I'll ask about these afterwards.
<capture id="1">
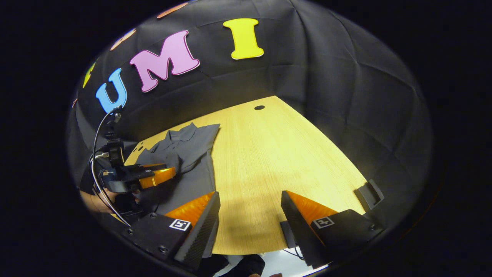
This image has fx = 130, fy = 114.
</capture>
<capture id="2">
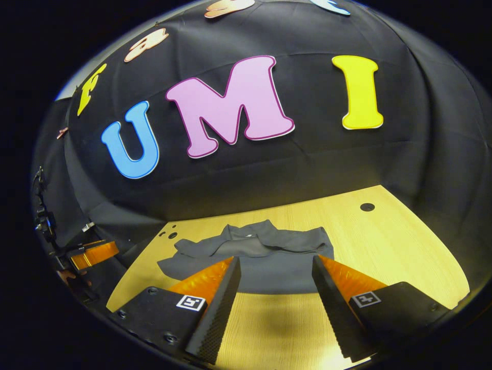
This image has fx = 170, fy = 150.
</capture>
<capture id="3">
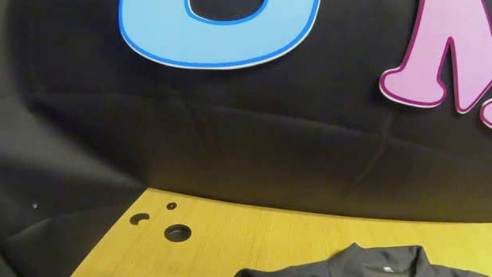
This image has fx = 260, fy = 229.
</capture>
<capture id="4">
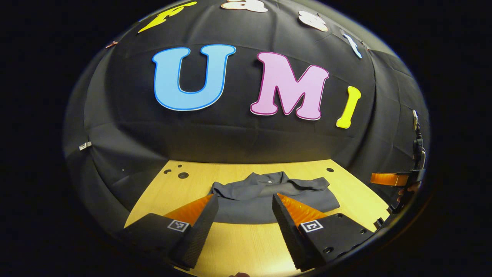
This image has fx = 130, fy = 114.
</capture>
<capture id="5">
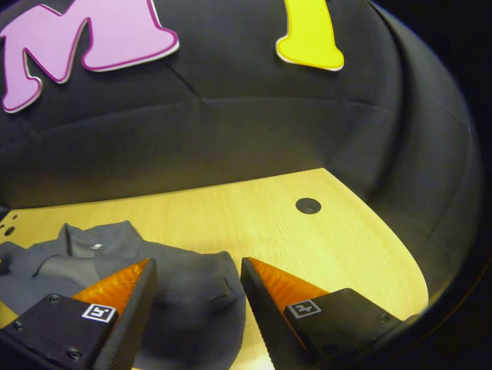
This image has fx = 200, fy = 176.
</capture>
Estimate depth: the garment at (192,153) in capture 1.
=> 15.0 inches
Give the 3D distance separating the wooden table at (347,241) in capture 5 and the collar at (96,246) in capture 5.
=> 17.6 inches
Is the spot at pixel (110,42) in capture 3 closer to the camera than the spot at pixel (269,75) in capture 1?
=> Yes
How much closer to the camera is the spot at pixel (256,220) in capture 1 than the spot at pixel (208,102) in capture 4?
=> 9.4 inches
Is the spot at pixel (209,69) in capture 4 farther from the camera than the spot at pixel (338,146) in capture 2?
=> No
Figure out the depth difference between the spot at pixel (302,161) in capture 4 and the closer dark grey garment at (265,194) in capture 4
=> 10.4 inches
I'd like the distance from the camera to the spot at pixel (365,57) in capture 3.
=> 12.2 inches
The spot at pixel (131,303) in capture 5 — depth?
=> 2.8 inches
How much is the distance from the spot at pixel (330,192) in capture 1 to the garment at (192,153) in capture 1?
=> 16.1 inches
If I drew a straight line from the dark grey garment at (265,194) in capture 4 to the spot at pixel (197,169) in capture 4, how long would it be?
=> 14.0 inches
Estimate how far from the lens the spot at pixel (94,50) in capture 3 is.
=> 13.7 inches
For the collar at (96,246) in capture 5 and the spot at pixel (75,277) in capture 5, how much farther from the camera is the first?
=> 2.7 inches
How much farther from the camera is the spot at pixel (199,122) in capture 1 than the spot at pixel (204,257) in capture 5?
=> 15.4 inches
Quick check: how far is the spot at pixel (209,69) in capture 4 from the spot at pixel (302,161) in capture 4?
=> 28.8 inches
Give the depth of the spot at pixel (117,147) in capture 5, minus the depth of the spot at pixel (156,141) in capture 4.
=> -8.1 inches
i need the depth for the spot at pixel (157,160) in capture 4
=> 22.1 inches
